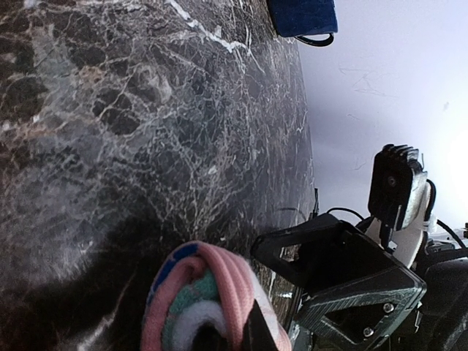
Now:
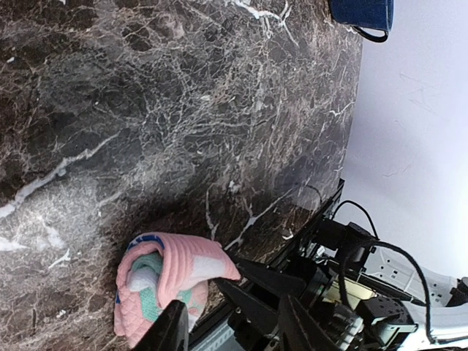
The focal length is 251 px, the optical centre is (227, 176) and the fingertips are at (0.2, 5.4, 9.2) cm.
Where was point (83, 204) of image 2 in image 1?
out of view
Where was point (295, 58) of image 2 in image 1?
[266, 87]
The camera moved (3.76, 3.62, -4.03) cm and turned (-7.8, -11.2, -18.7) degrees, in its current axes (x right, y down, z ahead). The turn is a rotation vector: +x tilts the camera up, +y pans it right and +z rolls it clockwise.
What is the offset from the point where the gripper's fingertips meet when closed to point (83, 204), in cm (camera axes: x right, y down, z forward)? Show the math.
Same point in image 1: out of view, so can't triangulate
Estimated depth ≈ 12.4 cm
Right of the camera ≈ -8.0 cm
Down from the camera ≈ 1.6 cm
From the fingertips = (right, down, depth) - fingertips = (-8.0, 1.6, 12.4) - (0.2, 5.4, 9.2) = (-8.2, -3.8, 3.2) cm
Would closing now pinch that exact spot? no
